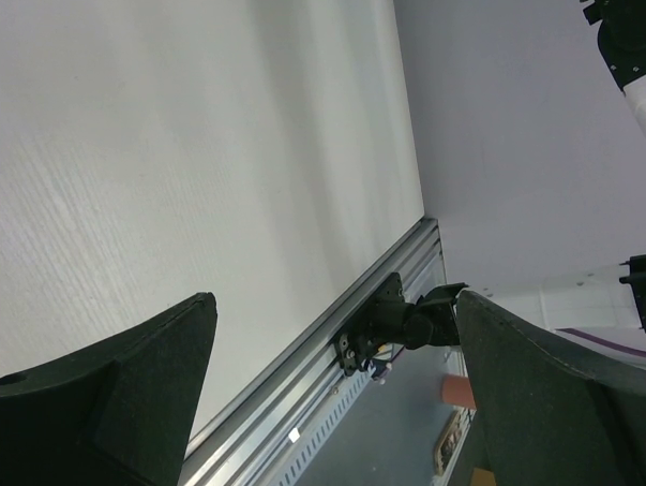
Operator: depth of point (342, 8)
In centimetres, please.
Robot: About 57 cm
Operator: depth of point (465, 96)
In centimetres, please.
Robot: About 73 cm
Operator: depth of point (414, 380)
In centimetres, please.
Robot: About 79 cm
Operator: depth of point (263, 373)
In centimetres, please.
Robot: About 46 cm
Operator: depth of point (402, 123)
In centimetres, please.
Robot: About 73 cm
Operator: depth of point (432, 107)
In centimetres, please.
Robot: About 77 cm
